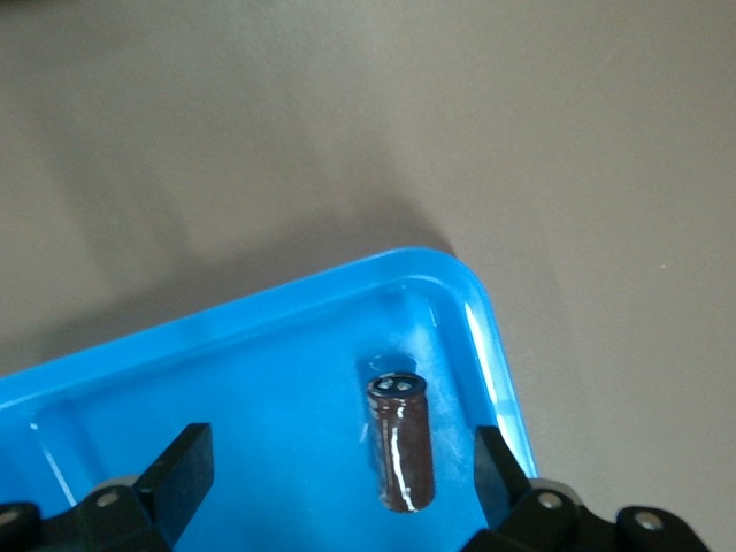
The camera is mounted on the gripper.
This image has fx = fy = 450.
- object width the capacitor located at x=400, y=439: 2.6 centimetres
- depth reading for the capacitor located at x=400, y=439: 21.0 centimetres
- the capacitor located at x=400, y=439 span: 6.8 centimetres
